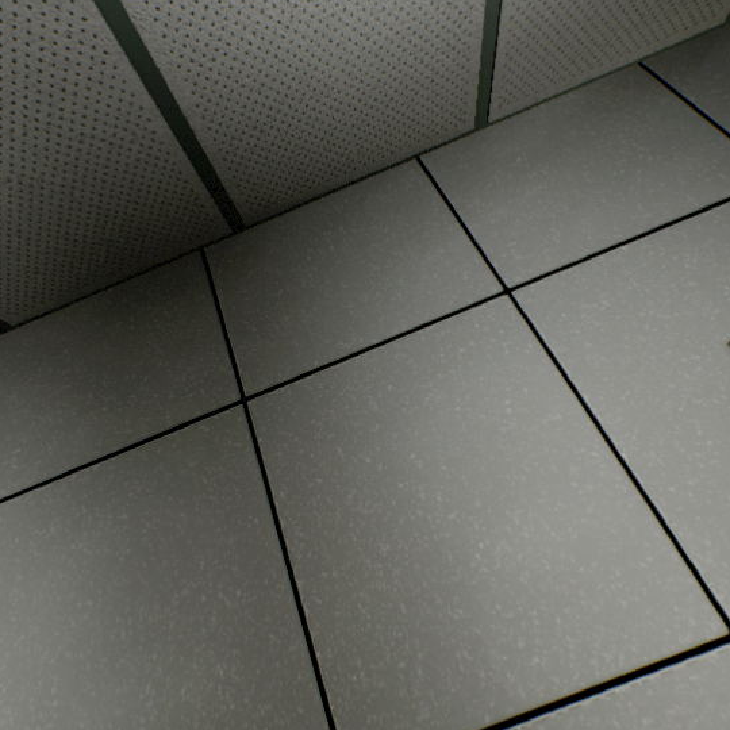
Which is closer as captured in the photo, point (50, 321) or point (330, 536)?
point (330, 536)

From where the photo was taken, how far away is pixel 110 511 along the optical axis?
4.24 feet

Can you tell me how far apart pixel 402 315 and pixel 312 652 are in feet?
3.25

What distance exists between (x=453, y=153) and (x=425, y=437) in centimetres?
113

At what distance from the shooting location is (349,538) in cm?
117

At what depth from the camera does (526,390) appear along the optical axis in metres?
1.27

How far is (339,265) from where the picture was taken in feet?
5.11

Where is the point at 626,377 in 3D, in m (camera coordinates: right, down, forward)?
(0.73, 0.04, 1.24)

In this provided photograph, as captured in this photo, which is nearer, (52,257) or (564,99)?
(52,257)

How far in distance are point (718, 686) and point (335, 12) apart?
1852mm

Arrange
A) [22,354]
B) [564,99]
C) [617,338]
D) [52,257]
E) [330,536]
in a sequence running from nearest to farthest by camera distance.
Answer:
1. [330,536]
2. [617,338]
3. [52,257]
4. [22,354]
5. [564,99]

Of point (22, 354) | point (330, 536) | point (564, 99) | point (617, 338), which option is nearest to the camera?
point (330, 536)

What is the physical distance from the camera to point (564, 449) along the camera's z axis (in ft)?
3.89

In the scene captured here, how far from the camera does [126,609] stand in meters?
1.17

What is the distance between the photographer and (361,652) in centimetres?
105

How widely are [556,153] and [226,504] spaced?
1.65m

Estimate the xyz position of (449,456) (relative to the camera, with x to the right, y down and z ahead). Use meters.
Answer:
(0.23, 0.26, 1.22)

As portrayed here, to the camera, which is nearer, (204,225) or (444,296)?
(444,296)

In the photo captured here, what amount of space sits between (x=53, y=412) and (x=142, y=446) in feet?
1.33

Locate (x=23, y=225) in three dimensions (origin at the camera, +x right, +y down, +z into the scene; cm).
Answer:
(-109, -44, 134)

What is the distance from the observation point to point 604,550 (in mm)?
1074

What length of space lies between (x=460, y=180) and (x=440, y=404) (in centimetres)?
88

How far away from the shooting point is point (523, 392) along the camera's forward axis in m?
1.27
